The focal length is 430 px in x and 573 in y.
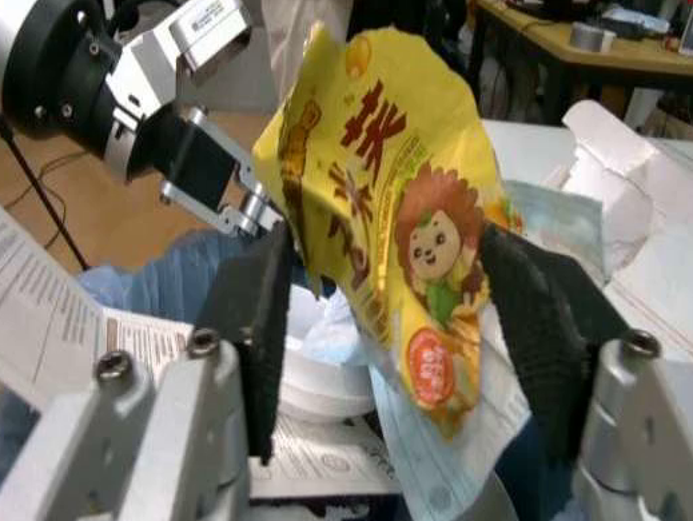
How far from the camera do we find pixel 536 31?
158.2 centimetres

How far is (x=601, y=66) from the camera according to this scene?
138.2 centimetres

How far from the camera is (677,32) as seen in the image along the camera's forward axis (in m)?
1.661

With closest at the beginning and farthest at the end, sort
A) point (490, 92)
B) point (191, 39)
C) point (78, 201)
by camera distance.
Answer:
point (191, 39) → point (78, 201) → point (490, 92)

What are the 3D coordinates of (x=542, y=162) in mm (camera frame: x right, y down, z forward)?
(281, -106, 618)

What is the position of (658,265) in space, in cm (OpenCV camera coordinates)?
(32.7, 0.3, 45.3)

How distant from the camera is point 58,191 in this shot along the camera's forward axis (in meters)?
1.966

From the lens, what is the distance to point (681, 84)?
1.430 meters

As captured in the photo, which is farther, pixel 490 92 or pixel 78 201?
pixel 490 92

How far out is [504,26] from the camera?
1798mm

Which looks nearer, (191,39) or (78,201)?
(191,39)

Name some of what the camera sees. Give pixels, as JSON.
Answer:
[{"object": "yellow wrapper", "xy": [386, 219]}]

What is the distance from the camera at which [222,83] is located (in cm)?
310.4

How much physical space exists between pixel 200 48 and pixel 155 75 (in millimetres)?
31

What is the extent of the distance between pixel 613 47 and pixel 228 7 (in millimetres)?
1663

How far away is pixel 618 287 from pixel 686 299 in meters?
0.064

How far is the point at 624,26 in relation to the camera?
5.346 ft

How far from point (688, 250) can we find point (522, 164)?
20.5 cm
